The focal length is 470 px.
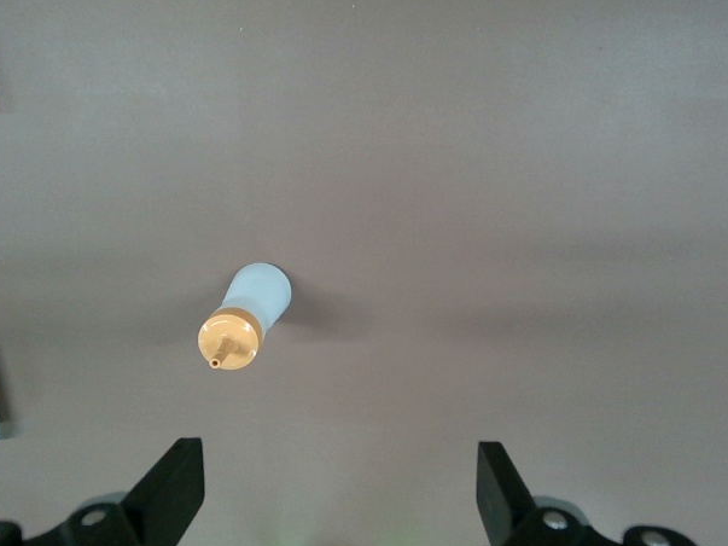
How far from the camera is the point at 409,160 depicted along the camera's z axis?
20.55 inches

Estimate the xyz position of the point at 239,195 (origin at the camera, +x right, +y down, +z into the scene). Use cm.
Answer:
(-14.1, -8.8, 53.6)

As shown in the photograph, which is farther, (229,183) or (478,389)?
(478,389)

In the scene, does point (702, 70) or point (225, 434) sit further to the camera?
point (225, 434)

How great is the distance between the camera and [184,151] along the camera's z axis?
524 millimetres

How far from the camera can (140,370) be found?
0.596m

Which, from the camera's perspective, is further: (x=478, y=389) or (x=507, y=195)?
(x=478, y=389)

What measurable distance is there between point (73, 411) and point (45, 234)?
23.4 cm

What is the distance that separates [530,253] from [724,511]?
49.1 cm

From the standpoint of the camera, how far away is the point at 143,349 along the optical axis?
589 millimetres

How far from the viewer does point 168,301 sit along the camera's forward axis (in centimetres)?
57.1

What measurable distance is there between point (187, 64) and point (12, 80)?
189mm

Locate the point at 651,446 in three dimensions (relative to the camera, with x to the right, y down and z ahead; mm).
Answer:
(390, 235, 615)

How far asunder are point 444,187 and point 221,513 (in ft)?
1.773

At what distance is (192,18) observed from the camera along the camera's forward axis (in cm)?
48.9

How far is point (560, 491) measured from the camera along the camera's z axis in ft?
2.086

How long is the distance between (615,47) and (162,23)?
47.6 cm

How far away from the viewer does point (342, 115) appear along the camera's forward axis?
0.511 metres

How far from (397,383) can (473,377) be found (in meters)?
0.097

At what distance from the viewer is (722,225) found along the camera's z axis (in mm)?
535

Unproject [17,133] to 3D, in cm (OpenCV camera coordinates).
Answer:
(-38.2, -15.4, 52.2)
